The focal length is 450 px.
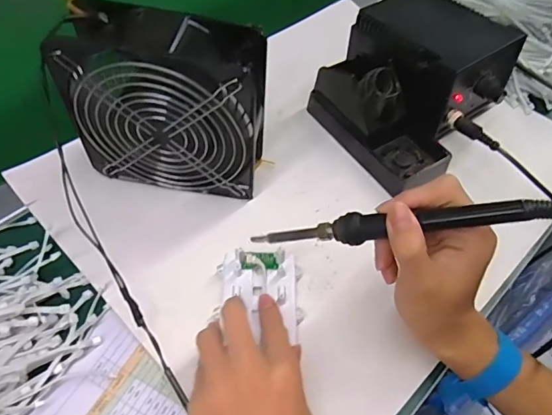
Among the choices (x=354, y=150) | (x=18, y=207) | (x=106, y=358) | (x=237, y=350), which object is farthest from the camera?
(x=354, y=150)

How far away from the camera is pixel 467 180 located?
47.2 centimetres

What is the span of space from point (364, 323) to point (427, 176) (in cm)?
15.8

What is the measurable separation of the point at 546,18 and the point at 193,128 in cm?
48.1

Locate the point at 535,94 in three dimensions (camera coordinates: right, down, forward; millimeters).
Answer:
(300, -130, 515)

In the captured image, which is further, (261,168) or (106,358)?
(261,168)

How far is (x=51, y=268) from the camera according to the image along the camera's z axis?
14.54 inches

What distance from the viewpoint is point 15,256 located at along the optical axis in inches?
14.68

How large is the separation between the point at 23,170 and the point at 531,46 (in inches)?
22.99

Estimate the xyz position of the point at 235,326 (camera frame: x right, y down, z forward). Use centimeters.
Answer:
(-2.7, 7.7, 29.0)

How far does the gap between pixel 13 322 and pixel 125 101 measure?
0.179m

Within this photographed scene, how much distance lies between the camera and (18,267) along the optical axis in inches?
14.35

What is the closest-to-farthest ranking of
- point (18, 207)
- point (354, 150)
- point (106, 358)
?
1. point (106, 358)
2. point (18, 207)
3. point (354, 150)

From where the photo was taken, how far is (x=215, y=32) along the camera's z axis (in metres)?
0.339

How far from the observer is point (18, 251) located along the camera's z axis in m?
0.377

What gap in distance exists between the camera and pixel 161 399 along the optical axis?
1.043 ft

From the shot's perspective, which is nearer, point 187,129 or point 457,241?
point 457,241

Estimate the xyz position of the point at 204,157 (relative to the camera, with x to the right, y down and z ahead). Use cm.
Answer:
(-5.9, -4.1, 37.8)

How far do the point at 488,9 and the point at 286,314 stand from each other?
0.491m

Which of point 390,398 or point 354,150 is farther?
point 354,150

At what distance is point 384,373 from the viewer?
1.167 feet

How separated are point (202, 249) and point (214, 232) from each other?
0.020m

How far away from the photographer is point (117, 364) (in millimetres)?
330
